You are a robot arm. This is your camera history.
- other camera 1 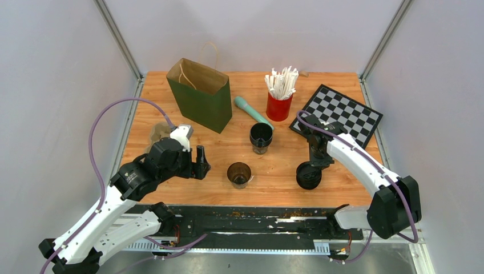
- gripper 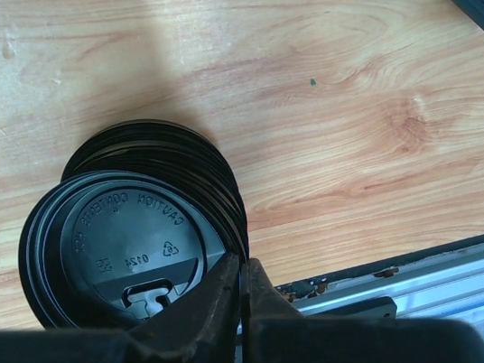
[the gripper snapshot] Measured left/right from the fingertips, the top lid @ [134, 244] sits 4.4 centimetres to the left.
